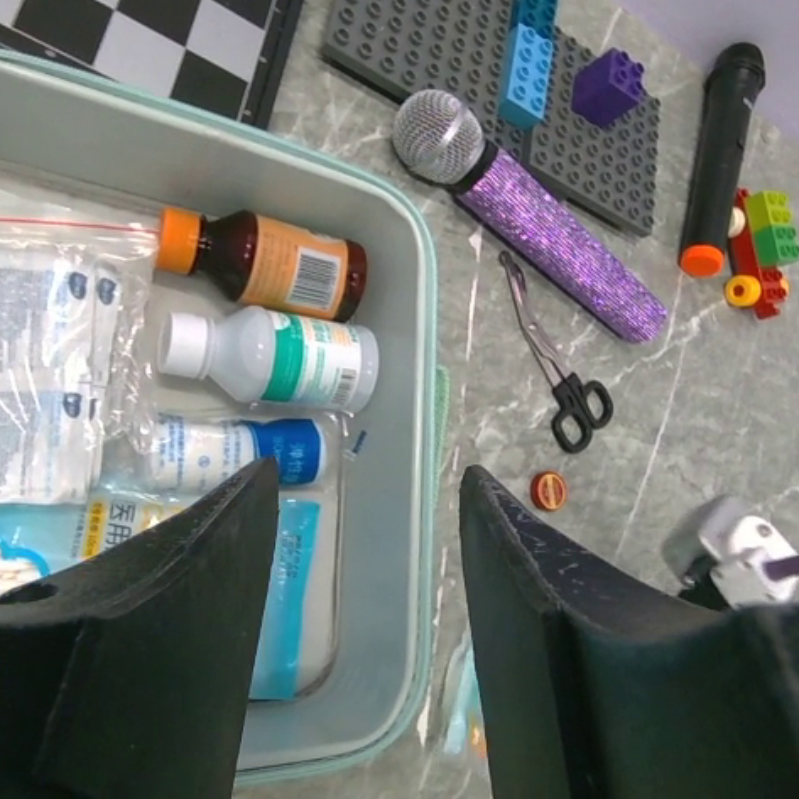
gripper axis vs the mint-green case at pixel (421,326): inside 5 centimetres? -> No.
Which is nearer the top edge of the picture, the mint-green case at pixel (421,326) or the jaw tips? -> The mint-green case at pixel (421,326).
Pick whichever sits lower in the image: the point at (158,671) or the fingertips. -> The point at (158,671).
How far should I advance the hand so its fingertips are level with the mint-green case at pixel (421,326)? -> 143 millimetres.
